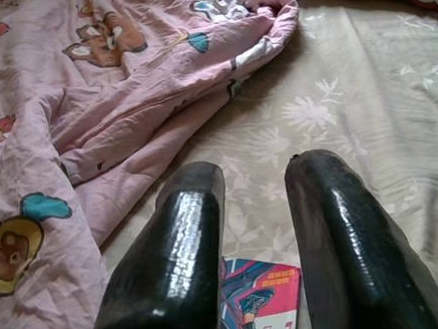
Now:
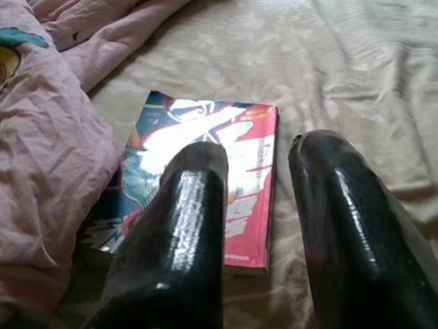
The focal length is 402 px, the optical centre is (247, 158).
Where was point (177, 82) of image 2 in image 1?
hidden
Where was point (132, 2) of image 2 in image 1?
[157, 124]
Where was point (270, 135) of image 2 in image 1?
[292, 310]
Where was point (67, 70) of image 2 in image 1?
[89, 242]
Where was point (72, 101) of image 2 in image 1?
[92, 292]
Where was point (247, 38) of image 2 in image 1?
[271, 162]
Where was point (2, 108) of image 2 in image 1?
[22, 299]
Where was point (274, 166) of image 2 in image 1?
out of view
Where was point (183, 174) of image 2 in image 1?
on the gripper
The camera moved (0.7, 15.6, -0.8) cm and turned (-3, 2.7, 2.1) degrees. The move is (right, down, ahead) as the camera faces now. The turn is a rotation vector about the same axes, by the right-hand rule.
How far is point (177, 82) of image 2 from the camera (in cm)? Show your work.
Match in image 1: hidden, so can't triangulate
Depth: about 51.5 cm
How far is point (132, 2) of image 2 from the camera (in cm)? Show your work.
Match in image 1: (157, 124)
Lens distortion: small
Without the rotation = (157, 124) rotated by (3, -2.7, -2.1) degrees = (135, 106)
Disparity in y = 106 - 2 = 104 px
Pixels from centre = 106 - 158 = -52 px
Depth = (focal length * move down - pixels from centre * move ahead) / disparity = (402 * 15.6 - (-52) * (-0.8)) / 104 = (6271.2 - 41.6) / 104 = 6229.6 / 104 = 59.9 cm
